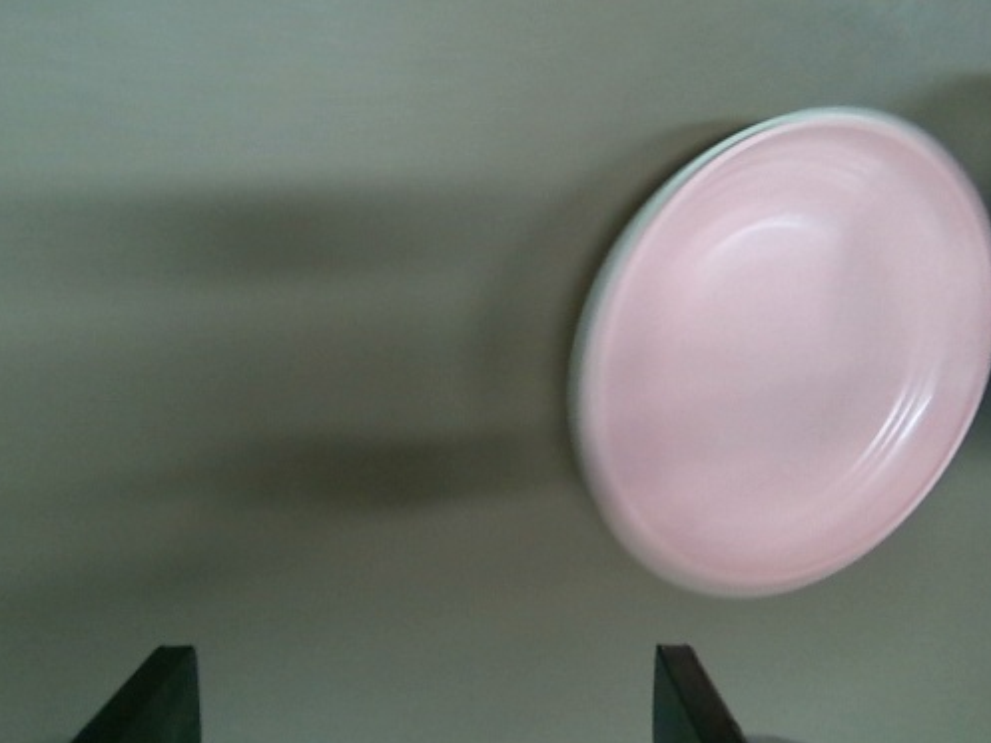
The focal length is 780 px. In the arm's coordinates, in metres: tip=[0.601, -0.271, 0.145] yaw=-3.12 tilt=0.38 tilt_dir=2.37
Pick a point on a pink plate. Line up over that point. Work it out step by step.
Pink plate: pixel (790, 353)
Where the gripper would land: (345, 408)
Error right in the image ≈ 0.187 m
Error up in the image ≈ 0.006 m
Image right, in the arm's axes = (cos(yaw), sin(yaw)) = (cos(-3.12), sin(-3.12)) = (-1.000, -0.022)
Image up, in the arm's axes = (-sin(yaw), cos(yaw)) = (0.022, -1.000)
Move = error right × image right + error up × image up = 0.187 × (-1.000, -0.022) + 0.006 × (0.022, -1.000) = (-0.187, -0.010) m
New position = tip + move = (0.601, -0.271) + (-0.187, -0.010) = (0.414, -0.281) m
Length of the move = √((-0.187)² + (-0.010)²) = 0.187 m
Already lined up (within 0.02 m)? 0.187 ≥ 0.02, so no
